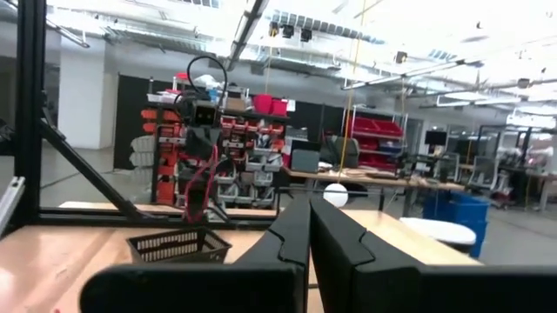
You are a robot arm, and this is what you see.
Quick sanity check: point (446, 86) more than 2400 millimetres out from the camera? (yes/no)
Yes.

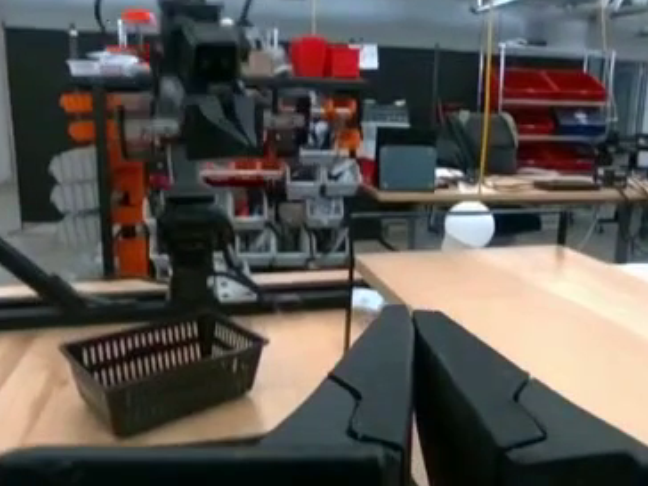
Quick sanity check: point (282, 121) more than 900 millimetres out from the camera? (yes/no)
No.

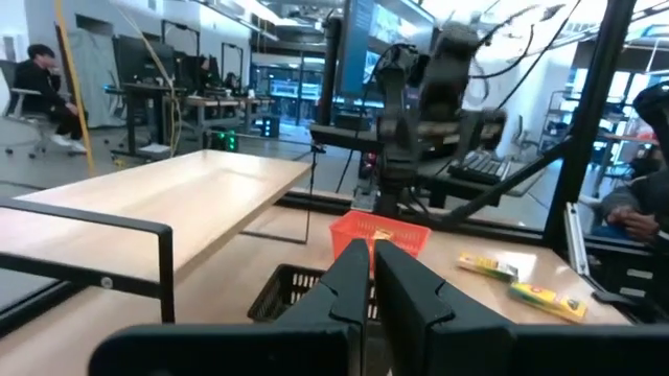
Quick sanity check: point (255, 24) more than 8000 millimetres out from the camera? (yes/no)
No.

